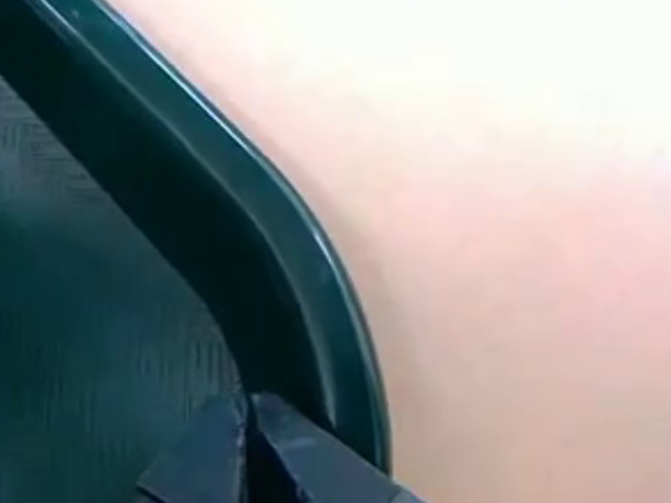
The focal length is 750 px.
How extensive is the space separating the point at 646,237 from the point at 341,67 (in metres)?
0.060

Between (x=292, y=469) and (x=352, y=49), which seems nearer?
(x=292, y=469)

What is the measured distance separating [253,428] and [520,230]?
0.214 ft

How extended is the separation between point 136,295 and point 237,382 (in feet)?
0.081

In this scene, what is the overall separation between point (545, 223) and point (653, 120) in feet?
0.081

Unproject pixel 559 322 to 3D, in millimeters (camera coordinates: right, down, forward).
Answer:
(36, 12, 132)

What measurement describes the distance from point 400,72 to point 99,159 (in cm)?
5.8

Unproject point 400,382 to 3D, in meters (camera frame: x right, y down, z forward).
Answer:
(0.011, 0.022, 0.130)

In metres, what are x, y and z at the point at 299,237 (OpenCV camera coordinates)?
(-0.007, -0.002, 0.131)

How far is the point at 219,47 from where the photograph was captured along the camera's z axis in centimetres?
14.8

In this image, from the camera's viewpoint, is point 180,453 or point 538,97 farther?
point 538,97

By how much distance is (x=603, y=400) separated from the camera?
0.420 ft

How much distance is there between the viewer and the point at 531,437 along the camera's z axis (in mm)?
127

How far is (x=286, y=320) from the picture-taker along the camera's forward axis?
128 mm

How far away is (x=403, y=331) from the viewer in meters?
0.132

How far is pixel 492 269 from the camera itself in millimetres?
135

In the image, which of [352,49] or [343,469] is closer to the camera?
[343,469]

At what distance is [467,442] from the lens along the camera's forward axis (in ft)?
0.417

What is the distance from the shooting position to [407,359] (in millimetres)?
131

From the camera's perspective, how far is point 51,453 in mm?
127

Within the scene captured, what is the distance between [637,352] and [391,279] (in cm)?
4.0
